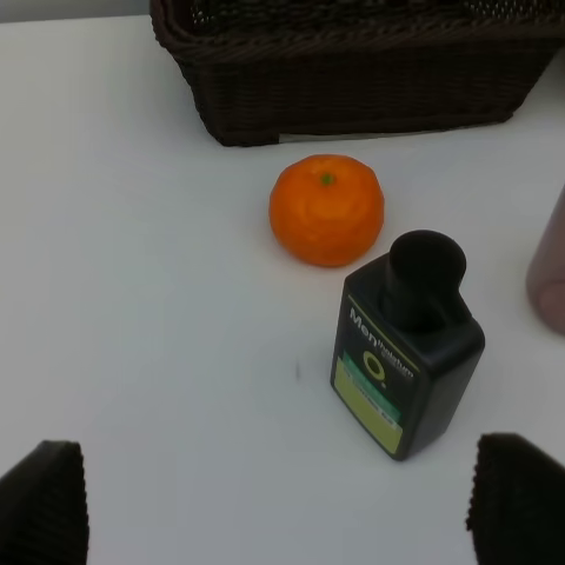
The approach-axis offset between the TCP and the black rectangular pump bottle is 17.8 cm.
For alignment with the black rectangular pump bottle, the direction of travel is right.
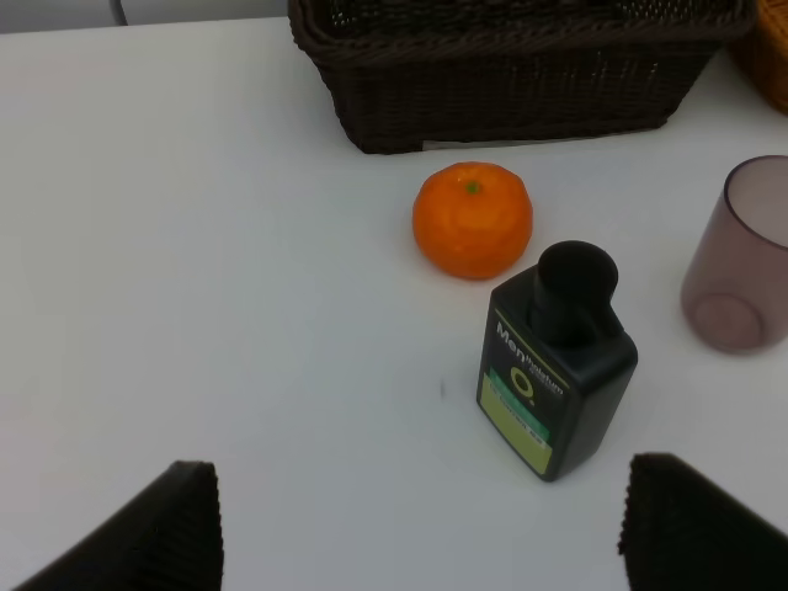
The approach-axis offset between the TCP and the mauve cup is 25.9 cm.
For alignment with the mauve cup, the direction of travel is right.
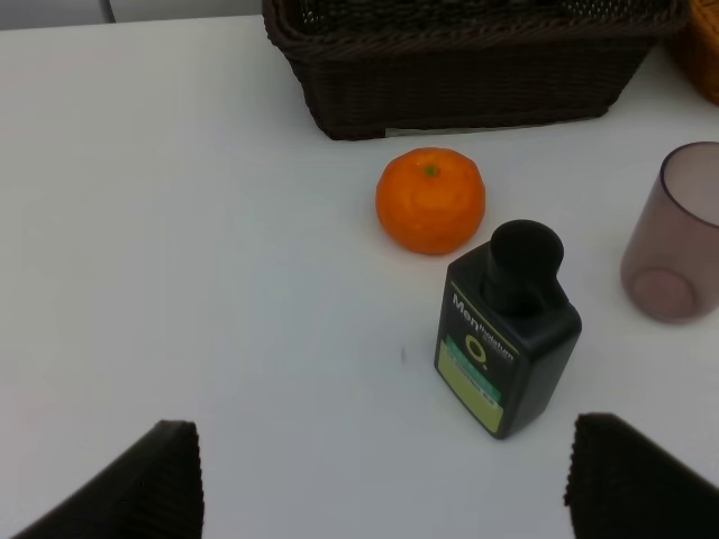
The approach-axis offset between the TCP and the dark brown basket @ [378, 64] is 38.6 cm.
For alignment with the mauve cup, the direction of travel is right.
